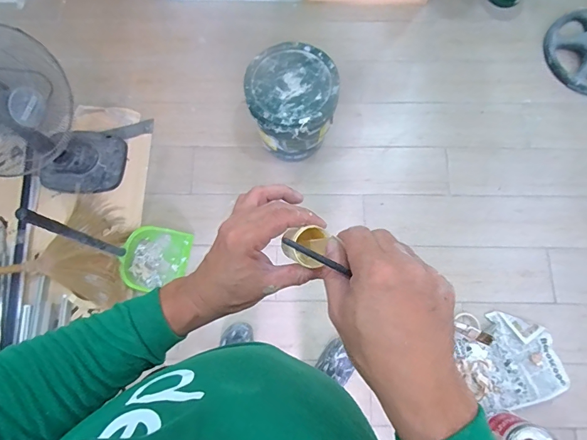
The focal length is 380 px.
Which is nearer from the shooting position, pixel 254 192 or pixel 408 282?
pixel 408 282

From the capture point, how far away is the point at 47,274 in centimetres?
138.3

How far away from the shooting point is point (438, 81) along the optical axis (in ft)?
5.294

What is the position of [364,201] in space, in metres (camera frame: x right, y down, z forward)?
(0.276, -0.072, 1.465)

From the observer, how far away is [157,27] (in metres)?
1.654

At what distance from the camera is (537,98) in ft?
5.170

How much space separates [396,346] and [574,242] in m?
1.527

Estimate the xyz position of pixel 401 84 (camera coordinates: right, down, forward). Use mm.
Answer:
(459, -573, 1602)

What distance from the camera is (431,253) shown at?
140.6 cm

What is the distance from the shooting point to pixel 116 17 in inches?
63.05

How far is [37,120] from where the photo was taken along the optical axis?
112.7cm

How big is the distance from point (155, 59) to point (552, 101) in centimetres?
167.3

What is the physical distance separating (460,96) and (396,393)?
1605 millimetres

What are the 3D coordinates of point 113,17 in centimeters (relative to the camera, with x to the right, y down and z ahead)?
(-76.1, -85.4, 159.5)

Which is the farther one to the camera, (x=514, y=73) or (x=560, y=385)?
(x=514, y=73)

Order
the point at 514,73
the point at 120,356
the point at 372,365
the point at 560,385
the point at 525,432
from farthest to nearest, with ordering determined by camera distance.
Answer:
the point at 514,73 → the point at 560,385 → the point at 525,432 → the point at 120,356 → the point at 372,365

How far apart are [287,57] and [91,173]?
86.4 cm

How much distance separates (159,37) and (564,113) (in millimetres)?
1738

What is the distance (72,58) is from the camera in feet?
5.014

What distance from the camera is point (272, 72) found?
124.8 cm

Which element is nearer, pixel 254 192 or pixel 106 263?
pixel 254 192

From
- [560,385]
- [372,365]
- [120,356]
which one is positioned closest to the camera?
[372,365]

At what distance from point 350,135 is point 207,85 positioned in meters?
0.635
